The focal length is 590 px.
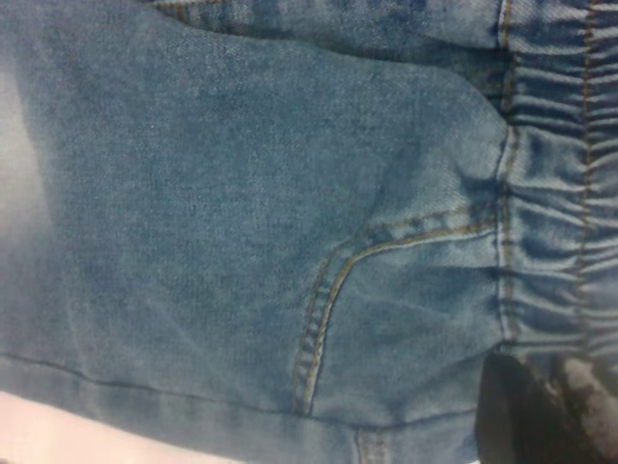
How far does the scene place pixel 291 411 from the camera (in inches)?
9.23

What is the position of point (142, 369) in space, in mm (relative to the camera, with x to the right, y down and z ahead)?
(-73, 60, 268)

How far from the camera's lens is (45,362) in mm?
292

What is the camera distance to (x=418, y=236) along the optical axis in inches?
7.90

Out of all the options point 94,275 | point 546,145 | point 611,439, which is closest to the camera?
point 611,439

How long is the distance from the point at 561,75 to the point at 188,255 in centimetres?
15.5

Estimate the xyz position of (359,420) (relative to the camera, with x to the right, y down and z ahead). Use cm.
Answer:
(2.1, 6.9, 22.1)

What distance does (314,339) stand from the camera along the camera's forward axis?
229mm

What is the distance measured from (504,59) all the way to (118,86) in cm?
15.1

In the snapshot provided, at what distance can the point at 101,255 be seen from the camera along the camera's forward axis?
264 millimetres

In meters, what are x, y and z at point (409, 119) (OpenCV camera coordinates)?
(0.035, -0.039, 0.197)

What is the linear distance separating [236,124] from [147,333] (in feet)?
0.338

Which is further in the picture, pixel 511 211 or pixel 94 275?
pixel 94 275

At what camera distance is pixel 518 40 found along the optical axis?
18.3cm

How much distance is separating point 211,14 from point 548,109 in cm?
12.7

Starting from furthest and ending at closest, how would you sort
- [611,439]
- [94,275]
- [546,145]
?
[94,275], [546,145], [611,439]

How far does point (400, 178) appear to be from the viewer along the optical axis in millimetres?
201

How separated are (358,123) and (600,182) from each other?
7.8 centimetres

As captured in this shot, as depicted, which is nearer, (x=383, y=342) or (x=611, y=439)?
(x=611, y=439)

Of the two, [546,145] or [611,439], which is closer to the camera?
[611,439]

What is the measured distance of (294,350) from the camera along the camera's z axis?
0.233 metres

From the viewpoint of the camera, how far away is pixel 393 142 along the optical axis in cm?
20.0

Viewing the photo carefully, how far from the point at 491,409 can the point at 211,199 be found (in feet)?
0.504
